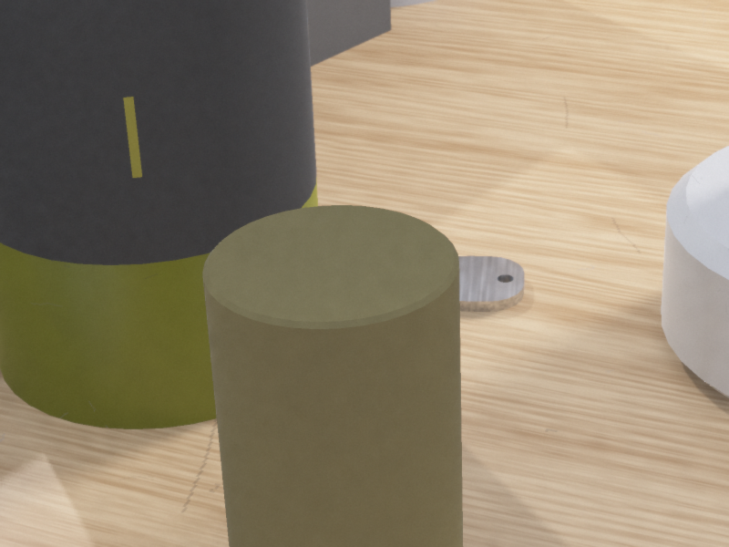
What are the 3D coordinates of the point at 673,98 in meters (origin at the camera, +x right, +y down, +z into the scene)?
(0.093, -0.053, 0.505)

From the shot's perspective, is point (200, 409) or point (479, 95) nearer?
point (200, 409)

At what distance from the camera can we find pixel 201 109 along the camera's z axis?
327mm

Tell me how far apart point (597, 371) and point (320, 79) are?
0.625ft

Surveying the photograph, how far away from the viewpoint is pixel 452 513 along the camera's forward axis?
0.832 ft

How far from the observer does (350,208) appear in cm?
25.6

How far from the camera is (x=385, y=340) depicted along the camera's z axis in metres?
0.23

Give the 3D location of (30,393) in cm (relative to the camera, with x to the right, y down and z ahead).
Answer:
(-7.3, 2.6, 36.6)

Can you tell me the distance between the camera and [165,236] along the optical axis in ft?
1.10

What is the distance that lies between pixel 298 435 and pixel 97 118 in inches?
4.38

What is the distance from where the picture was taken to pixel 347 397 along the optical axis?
0.759ft

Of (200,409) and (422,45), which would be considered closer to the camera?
(200,409)

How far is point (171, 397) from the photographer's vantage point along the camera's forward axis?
355 millimetres

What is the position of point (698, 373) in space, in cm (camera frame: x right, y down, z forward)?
(7.2, 2.2, 36.0)

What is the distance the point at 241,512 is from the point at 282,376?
0.03 meters

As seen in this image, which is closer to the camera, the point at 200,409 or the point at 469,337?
the point at 200,409

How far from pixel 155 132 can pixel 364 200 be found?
133 millimetres

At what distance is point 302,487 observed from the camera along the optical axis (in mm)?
239

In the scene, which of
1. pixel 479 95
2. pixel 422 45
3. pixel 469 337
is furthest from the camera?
pixel 422 45

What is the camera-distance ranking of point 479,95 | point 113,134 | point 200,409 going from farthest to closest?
1. point 479,95
2. point 200,409
3. point 113,134

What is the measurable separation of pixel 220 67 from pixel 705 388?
0.417ft

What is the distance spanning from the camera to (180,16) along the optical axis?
0.32 metres

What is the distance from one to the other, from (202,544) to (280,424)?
0.09 meters
